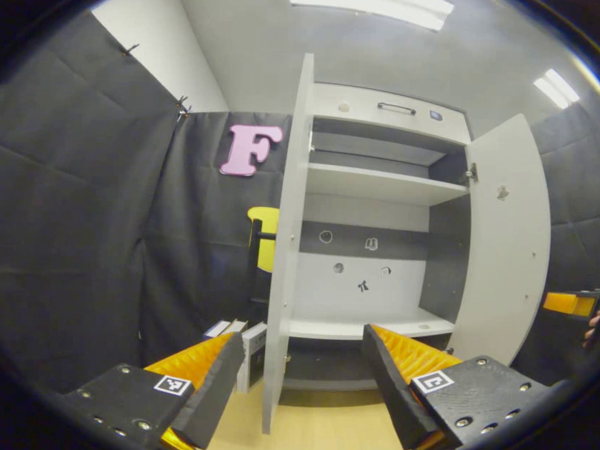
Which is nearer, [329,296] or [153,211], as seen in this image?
[329,296]

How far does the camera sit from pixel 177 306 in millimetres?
656

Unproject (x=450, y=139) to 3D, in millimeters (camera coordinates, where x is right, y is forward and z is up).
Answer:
(252, 296, 159)

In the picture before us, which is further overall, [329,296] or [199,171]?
[199,171]

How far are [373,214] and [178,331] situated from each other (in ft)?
2.517

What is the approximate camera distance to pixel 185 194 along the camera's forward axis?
0.680m

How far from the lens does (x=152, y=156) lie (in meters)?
0.688

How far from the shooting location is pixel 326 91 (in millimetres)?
305

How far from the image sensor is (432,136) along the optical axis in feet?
0.984

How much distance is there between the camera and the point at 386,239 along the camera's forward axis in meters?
0.475

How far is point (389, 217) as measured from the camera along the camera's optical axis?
18.80 inches

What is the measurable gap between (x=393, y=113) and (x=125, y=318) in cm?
102.3

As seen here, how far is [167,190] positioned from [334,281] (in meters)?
0.628

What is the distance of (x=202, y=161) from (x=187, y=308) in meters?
0.568

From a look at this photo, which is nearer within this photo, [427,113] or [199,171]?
[427,113]

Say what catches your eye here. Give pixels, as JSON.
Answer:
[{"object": "shoe cabinet", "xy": [376, 195]}]

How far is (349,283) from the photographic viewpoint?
0.462m

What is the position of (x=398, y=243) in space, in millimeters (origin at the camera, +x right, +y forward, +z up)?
(222, 478, -48)
